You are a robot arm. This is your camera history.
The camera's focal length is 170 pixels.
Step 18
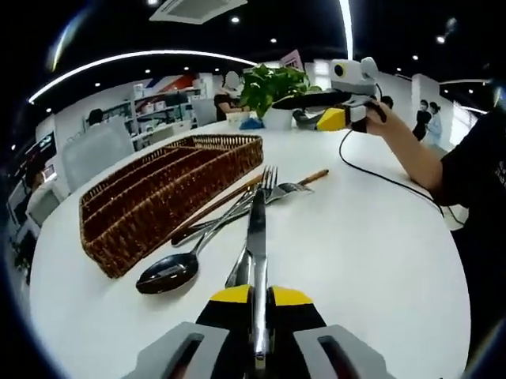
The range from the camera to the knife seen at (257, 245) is 13.5 cm.
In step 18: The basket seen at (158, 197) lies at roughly 15.4 cm from the camera.
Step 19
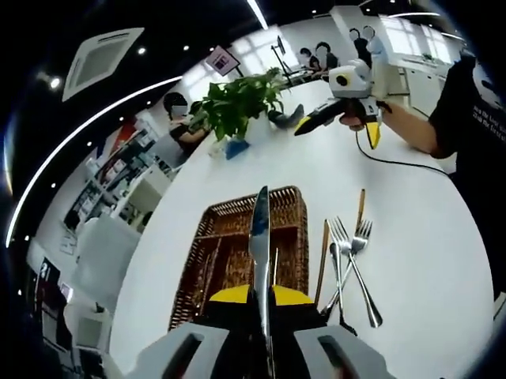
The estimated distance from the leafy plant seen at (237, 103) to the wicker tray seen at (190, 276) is 55.4 cm.
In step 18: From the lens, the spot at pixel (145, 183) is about 20.7 cm away.
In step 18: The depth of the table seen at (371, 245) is 14.3 cm.
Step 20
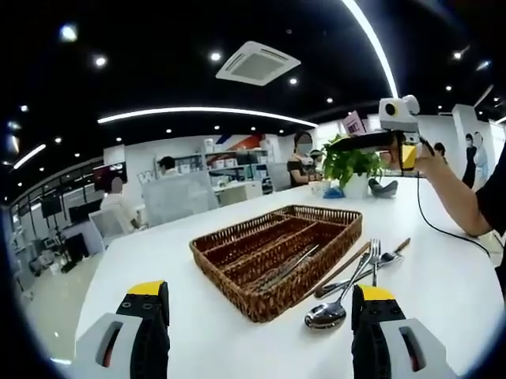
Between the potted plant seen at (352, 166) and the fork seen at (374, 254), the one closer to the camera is the fork.
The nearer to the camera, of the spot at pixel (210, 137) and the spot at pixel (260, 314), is the spot at pixel (260, 314).
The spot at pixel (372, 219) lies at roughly 43.2 cm from the camera.
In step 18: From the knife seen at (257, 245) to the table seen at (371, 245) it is 11.9 cm.
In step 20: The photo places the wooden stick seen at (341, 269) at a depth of 24.8 cm.
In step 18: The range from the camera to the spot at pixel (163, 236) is 16.8 cm.
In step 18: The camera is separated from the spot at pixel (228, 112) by 131.5 cm.
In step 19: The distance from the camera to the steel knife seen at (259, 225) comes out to 14.5 cm.
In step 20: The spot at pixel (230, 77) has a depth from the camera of 200.3 cm.
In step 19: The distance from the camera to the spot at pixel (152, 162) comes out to 305.9 cm.
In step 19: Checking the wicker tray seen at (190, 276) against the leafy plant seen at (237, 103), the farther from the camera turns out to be the leafy plant.
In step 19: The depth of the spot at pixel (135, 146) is 272.1 cm.
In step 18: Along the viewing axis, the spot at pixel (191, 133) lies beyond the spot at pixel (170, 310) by 72.6 cm.
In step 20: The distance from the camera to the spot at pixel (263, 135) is 556.9 cm.
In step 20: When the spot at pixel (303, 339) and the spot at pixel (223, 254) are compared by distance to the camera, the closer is the spot at pixel (303, 339).
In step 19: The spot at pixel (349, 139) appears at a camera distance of 43.3 cm.
